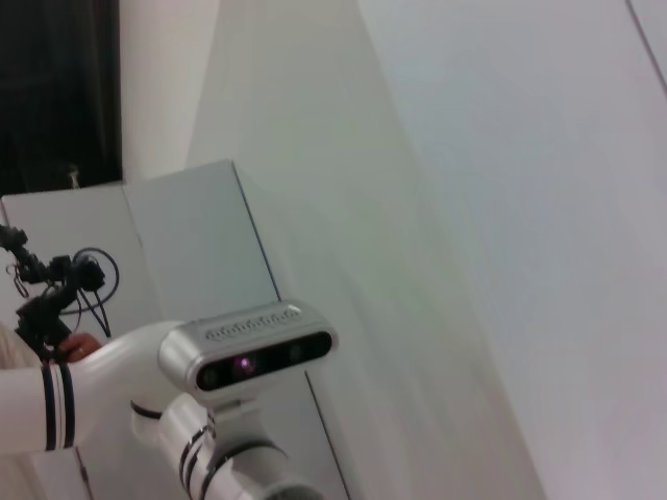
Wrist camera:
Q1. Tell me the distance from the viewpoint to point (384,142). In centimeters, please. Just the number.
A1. 129.1

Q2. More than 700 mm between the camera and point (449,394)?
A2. Yes.

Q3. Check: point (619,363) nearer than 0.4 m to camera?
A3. No.

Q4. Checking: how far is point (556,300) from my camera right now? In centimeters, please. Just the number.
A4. 71.5

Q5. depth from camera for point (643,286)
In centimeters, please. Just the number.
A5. 59.7

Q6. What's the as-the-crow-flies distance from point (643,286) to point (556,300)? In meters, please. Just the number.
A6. 0.127

